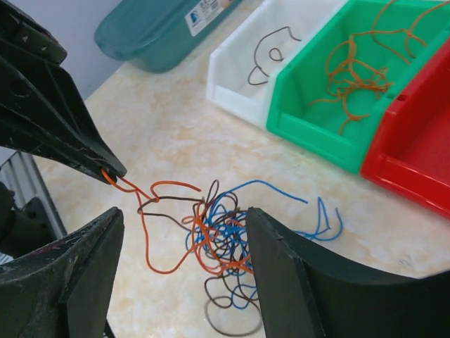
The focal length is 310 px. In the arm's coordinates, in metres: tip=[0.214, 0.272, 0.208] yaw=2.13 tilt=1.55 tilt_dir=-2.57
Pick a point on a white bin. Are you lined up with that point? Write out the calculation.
White bin: pixel (282, 17)
Spot straight below the gripper: (277, 309)
Gap right in the image ~ 0.089 m
Gap up in the image ~ 0.371 m
Image right, in the arm's axes = (cos(yaw), sin(yaw)) = (cos(2.13), sin(2.13)) = (-0.531, 0.848)
Image up, in the arm's axes = (-sin(yaw), cos(yaw)) = (-0.848, -0.531)
Move = gap right * image right + gap up * image up = 0.089 * (-0.531, 0.848) + 0.371 * (-0.848, -0.531) = (-0.362, -0.122) m
Goal = tip + move = (0.214, 0.272) + (-0.362, -0.122) = (-0.148, 0.150) m
Distance to move = sqrt((-0.362)**2 + (-0.122)**2) = 0.382 m
Lined up (within 0.02 m)? 0.382 >= 0.02, so no
